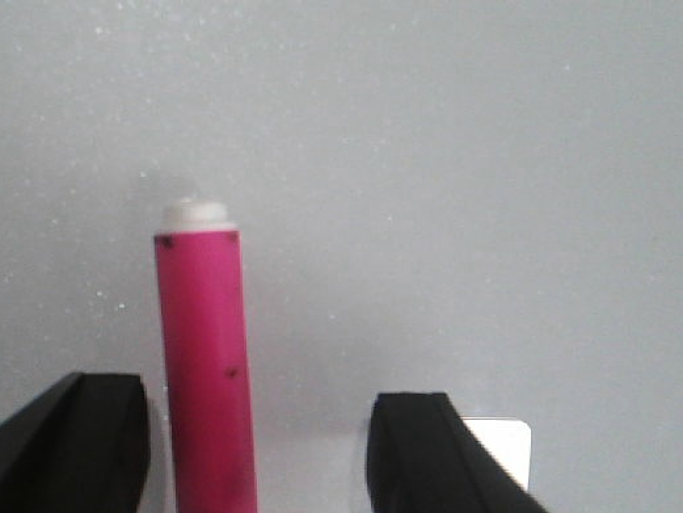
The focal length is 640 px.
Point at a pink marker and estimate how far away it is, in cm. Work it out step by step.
Pixel: (206, 420)
Opposite edges: (169, 419), (251, 413)
Apparent span = √((251 - 169)² + (419 - 413)²) = 82 px
Actual span ≈ 1.5 cm
Depth = focal length × actual span / apparent span = 640 × 1.5 / 82 = 11.7 cm
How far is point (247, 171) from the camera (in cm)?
12.7
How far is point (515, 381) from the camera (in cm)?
13.5
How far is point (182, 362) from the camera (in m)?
0.113
